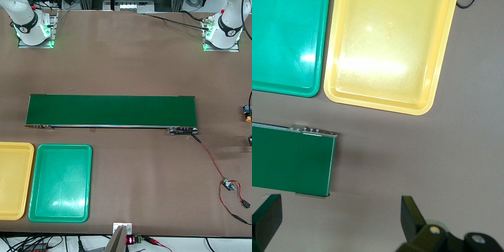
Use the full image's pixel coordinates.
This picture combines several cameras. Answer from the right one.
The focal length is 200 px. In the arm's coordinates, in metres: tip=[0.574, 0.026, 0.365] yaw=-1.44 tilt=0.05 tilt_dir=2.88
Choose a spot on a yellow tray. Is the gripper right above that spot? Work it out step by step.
Yellow tray: pixel (390, 55)
Where the gripper would land: (353, 126)
Gap right in the image ≈ 0.091 m
Gap up in the image ≈ 0.175 m
Image right, in the arm's axes = (cos(yaw), sin(yaw)) = (cos(-1.44), sin(-1.44)) = (0.130, -0.991)
Image up, in the arm's axes = (-sin(yaw), cos(yaw)) = (0.991, 0.130)
Move = gap right × image right + gap up × image up = 0.091 × (0.130, -0.991) + 0.175 × (0.991, 0.130) = (0.185, -0.067) m
Goal = tip + move = (0.574, 0.026) + (0.185, -0.067) = (0.759, -0.041) m
Length of the move = √(0.185² + (-0.067)²) = 0.197 m
Lined up (within 0.02 m)? 0.197 ≥ 0.02, so no
